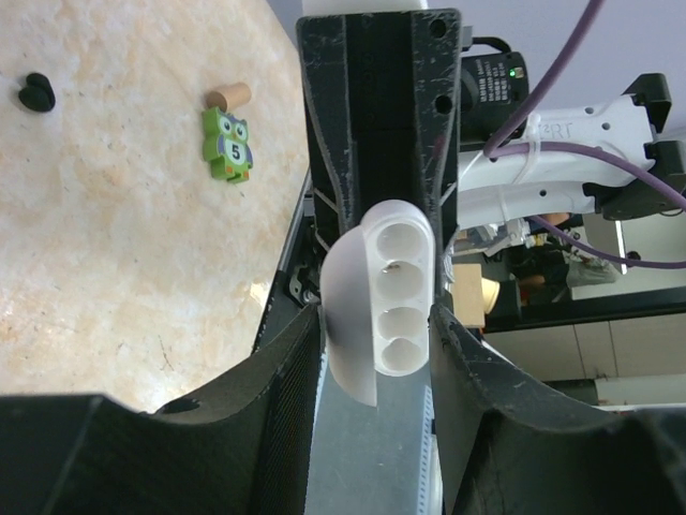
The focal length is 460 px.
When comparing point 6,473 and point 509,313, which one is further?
point 509,313

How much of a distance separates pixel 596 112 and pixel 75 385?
0.442 meters

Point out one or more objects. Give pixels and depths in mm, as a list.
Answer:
- black earbud [36,93]: 327 mm
- case [397,290]: 144 mm

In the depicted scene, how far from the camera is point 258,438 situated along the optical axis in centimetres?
6.3

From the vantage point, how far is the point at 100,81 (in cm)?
38.3

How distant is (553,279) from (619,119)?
415.6 cm

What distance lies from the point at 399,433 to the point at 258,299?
0.386 metres

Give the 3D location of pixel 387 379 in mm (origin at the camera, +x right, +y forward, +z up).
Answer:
(73, 748, -197)

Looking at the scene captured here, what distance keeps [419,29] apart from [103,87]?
298 millimetres

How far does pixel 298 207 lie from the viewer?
0.608m

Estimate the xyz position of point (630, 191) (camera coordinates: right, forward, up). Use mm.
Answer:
(256, 392, 59)

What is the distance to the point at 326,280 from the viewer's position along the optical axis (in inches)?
5.83

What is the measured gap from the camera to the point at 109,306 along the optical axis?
35.9 cm

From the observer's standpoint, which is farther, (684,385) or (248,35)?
(684,385)

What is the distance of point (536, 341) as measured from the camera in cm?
419.1

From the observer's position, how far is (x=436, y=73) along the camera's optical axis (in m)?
0.193

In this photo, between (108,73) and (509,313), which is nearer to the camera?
(108,73)

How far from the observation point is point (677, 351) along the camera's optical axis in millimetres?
3776
